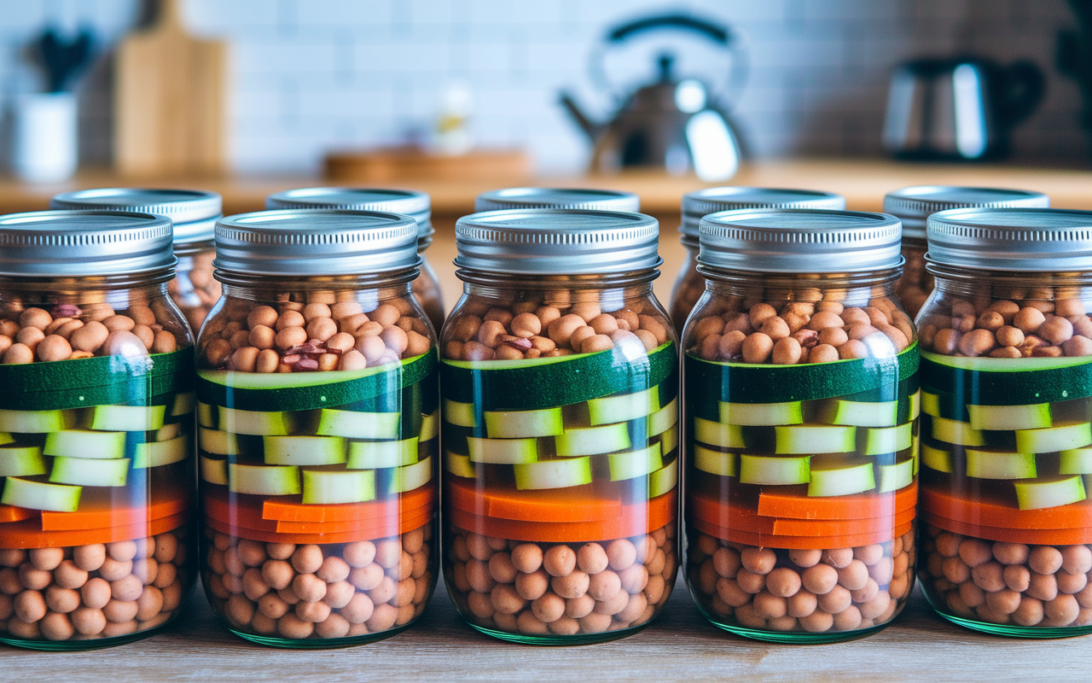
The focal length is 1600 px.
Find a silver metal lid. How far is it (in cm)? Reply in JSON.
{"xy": [558, 242], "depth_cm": 67.0}
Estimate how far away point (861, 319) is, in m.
0.682
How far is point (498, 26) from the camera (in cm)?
212.5
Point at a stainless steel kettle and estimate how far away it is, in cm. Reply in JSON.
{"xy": [667, 110], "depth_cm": 179.4}
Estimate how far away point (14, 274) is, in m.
0.662
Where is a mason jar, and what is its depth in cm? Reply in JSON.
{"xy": [319, 429], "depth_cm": 66.4}
